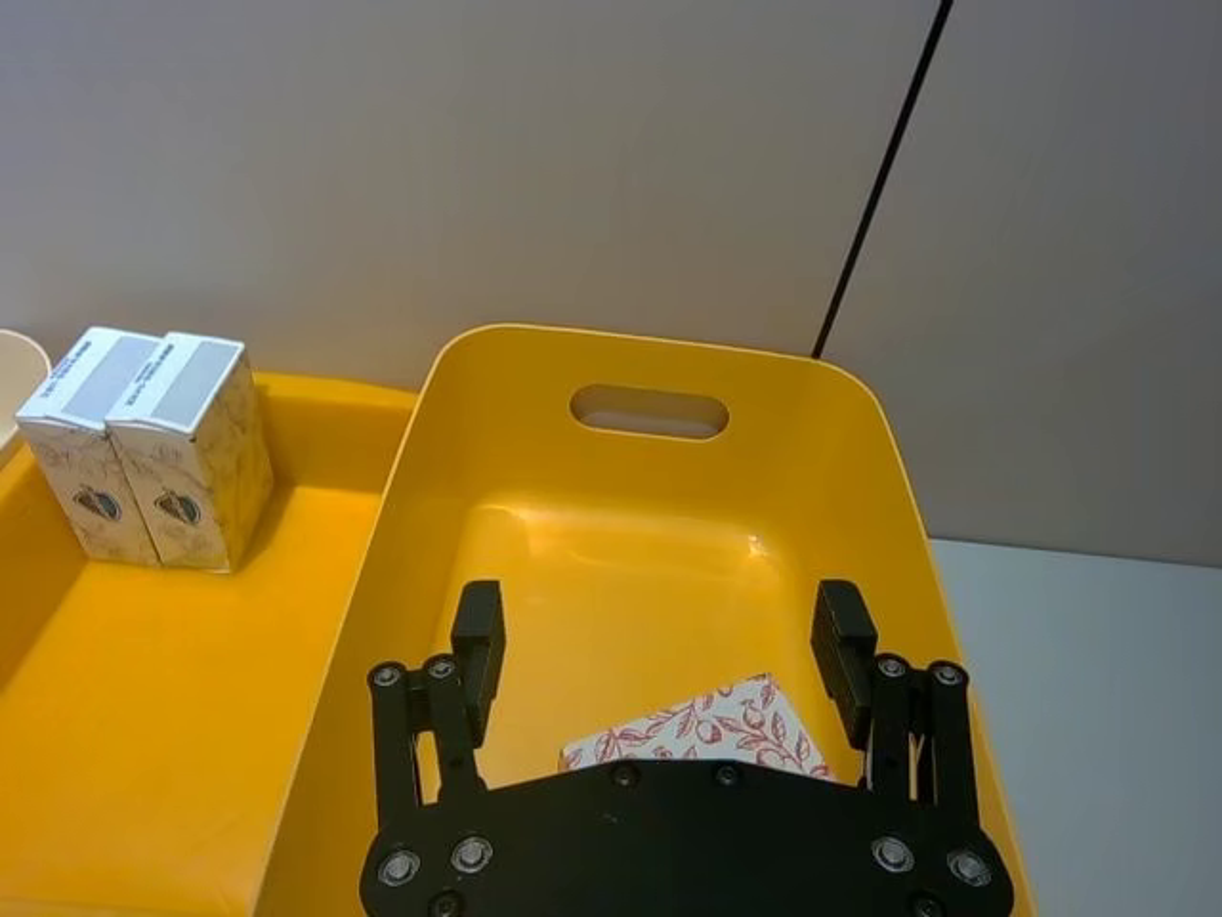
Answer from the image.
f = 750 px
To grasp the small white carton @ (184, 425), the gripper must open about 6 centimeters.
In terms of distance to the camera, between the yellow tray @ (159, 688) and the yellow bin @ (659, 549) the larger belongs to the yellow bin.
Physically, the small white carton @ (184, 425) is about 11 centimeters in length.
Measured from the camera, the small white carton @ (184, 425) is 30 centimeters away.
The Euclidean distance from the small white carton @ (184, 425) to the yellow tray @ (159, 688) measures 12 centimeters.
